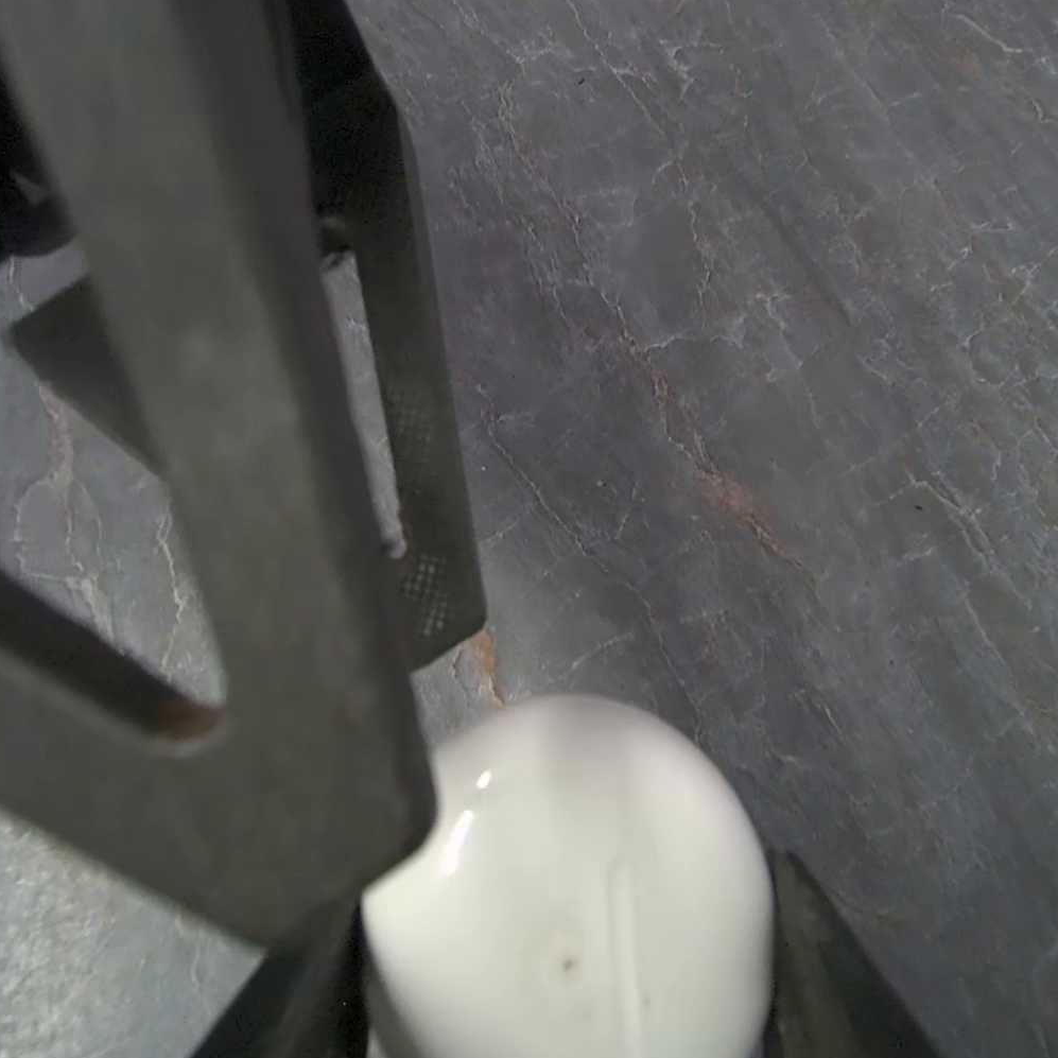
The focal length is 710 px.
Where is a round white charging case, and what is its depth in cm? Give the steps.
Pixel: (571, 912)
Opposite edges: (363, 922), (773, 922)
Size in pixels = 773 - 363 = 410 px
Real size: about 4.7 cm
Distance = focal length * real size / size in pixels = 710 * 4.7 / 410 = 8.1 cm
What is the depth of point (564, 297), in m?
0.271
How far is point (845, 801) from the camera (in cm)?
21.5
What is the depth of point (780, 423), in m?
0.265
